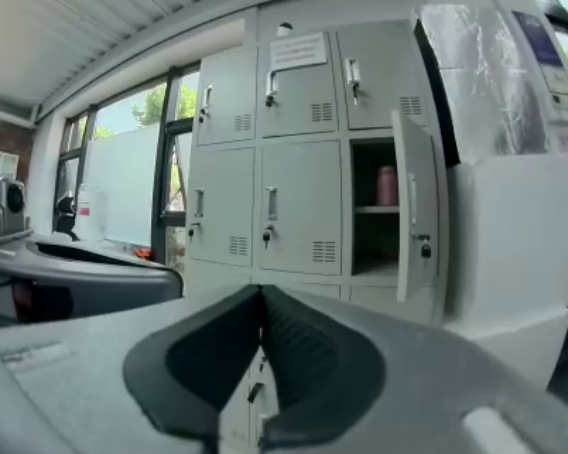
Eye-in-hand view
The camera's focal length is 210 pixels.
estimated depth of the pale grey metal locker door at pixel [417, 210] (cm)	45.8
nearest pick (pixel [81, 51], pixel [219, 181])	pixel [219, 181]
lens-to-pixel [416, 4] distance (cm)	84.0
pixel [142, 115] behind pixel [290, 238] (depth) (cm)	125.6
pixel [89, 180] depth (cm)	223.2
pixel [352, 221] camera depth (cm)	64.5
